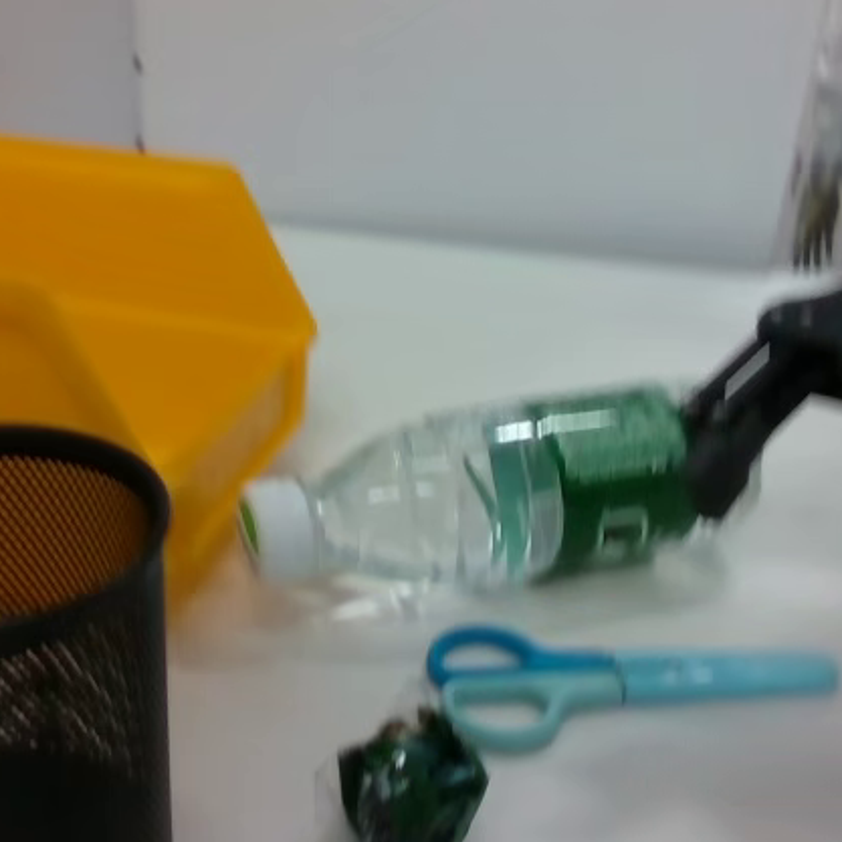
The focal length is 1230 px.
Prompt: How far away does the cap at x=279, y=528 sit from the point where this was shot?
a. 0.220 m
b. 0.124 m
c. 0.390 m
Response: c

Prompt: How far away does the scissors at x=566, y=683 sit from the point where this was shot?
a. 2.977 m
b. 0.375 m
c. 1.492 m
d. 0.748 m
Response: b

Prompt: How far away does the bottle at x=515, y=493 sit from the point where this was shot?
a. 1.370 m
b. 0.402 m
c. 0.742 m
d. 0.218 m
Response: b

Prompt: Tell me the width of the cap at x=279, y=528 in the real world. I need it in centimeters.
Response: 2.5 cm

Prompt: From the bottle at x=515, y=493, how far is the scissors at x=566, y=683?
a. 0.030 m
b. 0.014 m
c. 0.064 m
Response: c

